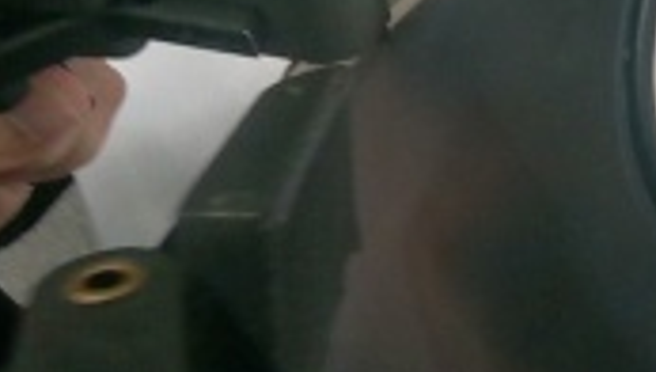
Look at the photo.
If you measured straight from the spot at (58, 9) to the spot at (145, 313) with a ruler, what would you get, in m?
0.080 m
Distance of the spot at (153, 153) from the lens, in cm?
34.6 cm
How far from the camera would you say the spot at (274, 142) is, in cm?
8.5 cm
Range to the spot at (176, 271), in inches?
2.9 in
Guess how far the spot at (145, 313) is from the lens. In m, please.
0.070 m
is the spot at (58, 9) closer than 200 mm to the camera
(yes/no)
Yes
